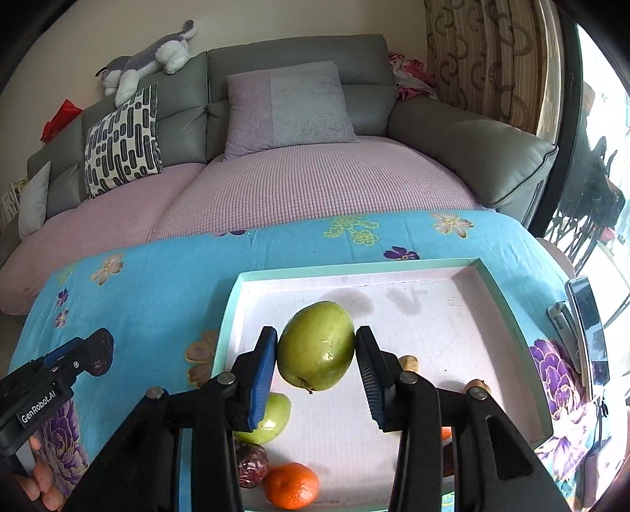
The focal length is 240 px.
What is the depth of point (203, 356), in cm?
22.1
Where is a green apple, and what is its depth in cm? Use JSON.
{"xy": [316, 347], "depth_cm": 10.3}
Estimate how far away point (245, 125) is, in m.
0.607
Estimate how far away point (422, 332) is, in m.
0.221
